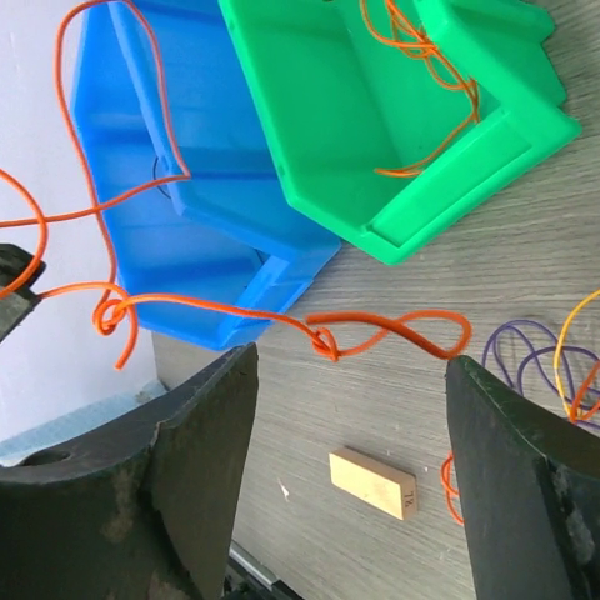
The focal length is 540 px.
Give me the width of the wooden block at (381, 484), please.
[A] 2.0 in
[B] 3.6 in
[C] 1.1 in
[D] 6.5 in
[C]
Of the two, the green plastic bin at (359, 113) and the blue bin at (186, 259), which one is farther back?
[A] the green plastic bin
[B] the blue bin
[B]
Straight-line distance, the wooden block at (381, 484) to the blue bin at (186, 259)?
[A] 9.1 in
[B] 4.9 in
[C] 16.9 in
[D] 31.6 in
[A]
